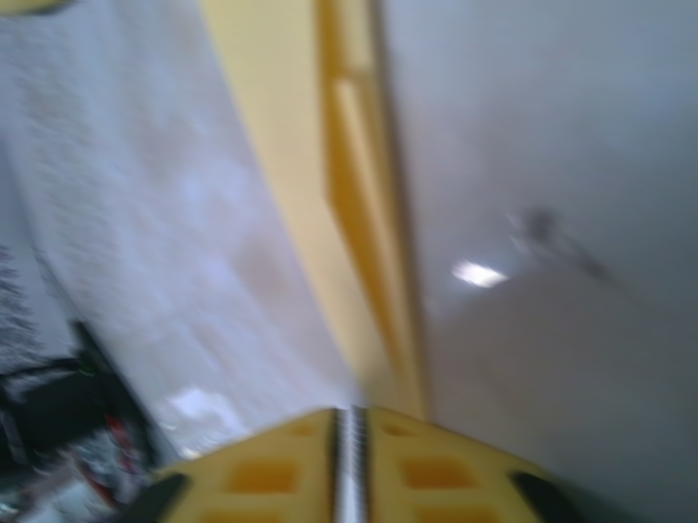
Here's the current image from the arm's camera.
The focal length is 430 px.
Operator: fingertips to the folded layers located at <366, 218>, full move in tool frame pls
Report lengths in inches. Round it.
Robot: right: 0, up: 2, forward: 0
